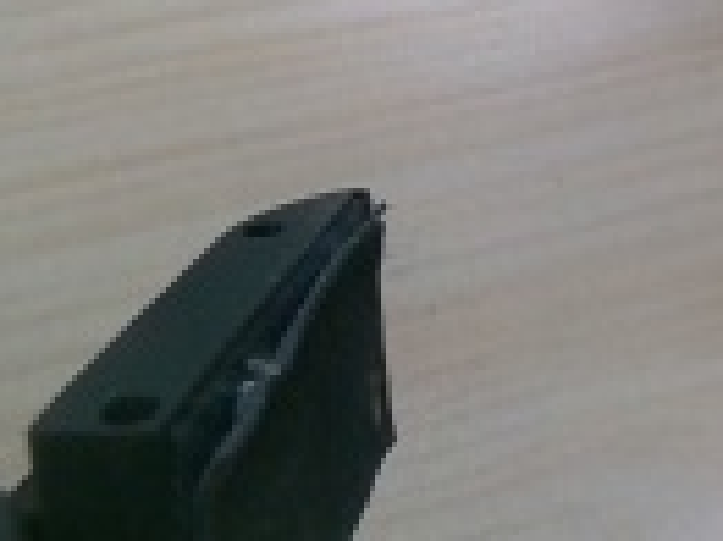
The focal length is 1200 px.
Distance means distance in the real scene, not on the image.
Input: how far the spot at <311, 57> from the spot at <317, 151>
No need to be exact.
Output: Roughly 20 millimetres
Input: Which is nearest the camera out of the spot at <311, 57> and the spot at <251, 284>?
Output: The spot at <251, 284>
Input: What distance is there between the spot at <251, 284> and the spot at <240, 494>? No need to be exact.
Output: Roughly 16 millimetres
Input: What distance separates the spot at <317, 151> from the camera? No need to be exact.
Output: Roughly 188 millimetres
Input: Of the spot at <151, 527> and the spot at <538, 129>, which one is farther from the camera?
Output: The spot at <538, 129>
